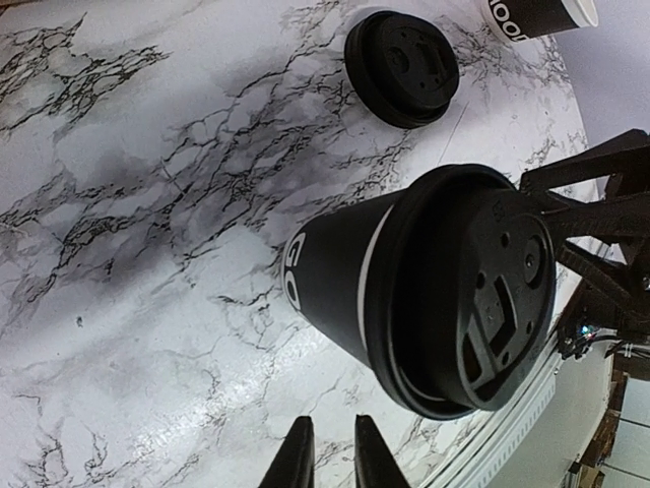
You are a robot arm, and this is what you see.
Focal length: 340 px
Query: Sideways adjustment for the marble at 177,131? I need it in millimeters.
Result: Roughly 80 millimeters to the left for the marble at 177,131.
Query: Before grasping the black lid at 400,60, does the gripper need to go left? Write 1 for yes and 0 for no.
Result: 0
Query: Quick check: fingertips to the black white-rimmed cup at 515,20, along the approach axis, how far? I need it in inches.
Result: 10.8 inches from the fingertips.
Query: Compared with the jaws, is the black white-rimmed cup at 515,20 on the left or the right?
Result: Hmm, right.
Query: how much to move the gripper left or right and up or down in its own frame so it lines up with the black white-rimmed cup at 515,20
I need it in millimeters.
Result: The sideways and vertical offset from the gripper's axis to the black white-rimmed cup at 515,20 is 187 millimeters to the right and 192 millimeters up.
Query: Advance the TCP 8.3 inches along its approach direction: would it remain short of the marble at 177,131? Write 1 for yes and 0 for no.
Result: 0
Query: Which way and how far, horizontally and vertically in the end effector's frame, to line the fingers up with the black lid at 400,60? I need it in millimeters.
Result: In the gripper's frame, pointing the fingers straight at the black lid at 400,60 calls for a shift of 44 millimeters to the right and 118 millimeters up.
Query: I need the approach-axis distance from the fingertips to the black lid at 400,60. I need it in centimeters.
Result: 17.2 centimeters in the pointing direction.
